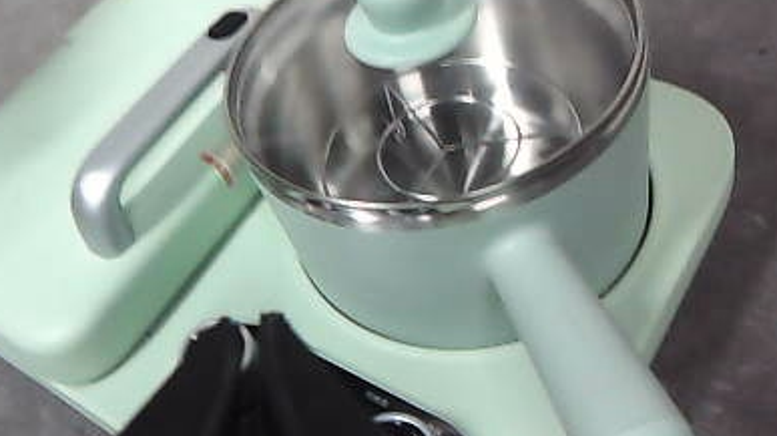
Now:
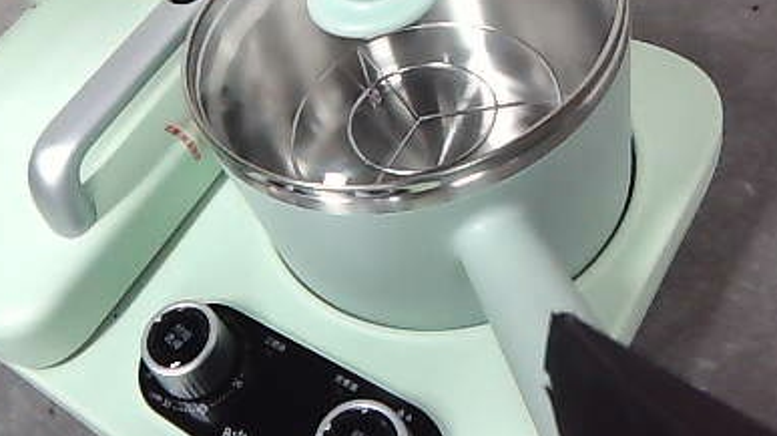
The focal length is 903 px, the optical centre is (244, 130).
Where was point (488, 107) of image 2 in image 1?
[510, 139]
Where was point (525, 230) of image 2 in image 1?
[552, 249]
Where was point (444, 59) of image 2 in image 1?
[469, 93]
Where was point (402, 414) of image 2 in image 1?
[432, 428]
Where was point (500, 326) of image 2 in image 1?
[532, 342]
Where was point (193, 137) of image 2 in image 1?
[227, 164]
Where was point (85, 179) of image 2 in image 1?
[125, 202]
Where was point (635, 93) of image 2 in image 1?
[653, 126]
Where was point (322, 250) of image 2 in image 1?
[356, 267]
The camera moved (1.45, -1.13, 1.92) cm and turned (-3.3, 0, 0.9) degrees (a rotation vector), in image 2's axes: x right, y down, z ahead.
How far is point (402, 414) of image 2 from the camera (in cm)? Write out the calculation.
Match in image 1: (432, 428)
Lens distortion: small
With the camera's turn undone = (432, 428) rotated by (3.3, 0, -0.9) degrees = (433, 368)
Disparity in y = 368 - 414 = -46 px
Pixels from centre = 368 - 130 = 238 px
Depth = (focal length · move down - pixels from centre · move ahead) / disparity = (903 · (-1.13) - 238 · 1.92) / (-46) = (-1020.39 - 456.96) / (-46) = -1477.35 / (-46) = 32.1 cm
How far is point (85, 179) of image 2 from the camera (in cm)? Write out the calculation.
Match in image 1: (125, 202)
Lens distortion: small
With the camera's turn undone = (125, 202) rotated by (3.3, 0, -0.9) degrees = (126, 152)
Disparity in x = 126 - 85 = 41 px
Pixels from centre = 126 - 244 = -118 px
Depth = (focal length · move right - pixels from centre · move ahead) / disparity = (903 · 1.45 - (-118) · 1.92) / 41 = (1309.35 - (-226.56)) / 41 = 1535.91 / 41 = 37.5 cm
